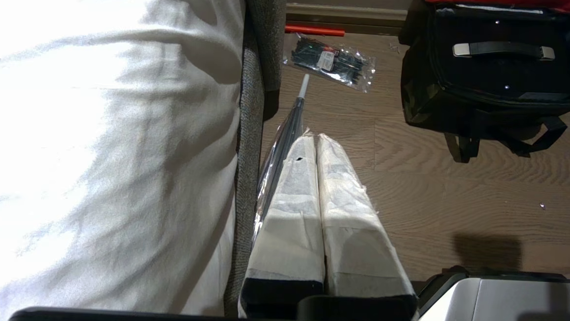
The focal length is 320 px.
How far would I have to move to get from the spot at pixel x=170, y=209 to the spot at pixel x=26, y=45 in a straight line in inches?
4.6 in
How far would I have to move to get from the spot at pixel x=8, y=38 to the spot at pixel x=272, y=58 in a straight line in inches?
16.0 in
How far would I have to move to get from the spot at pixel x=219, y=216 to the spot at pixel x=430, y=244 in a straight line in inches?
21.8 in
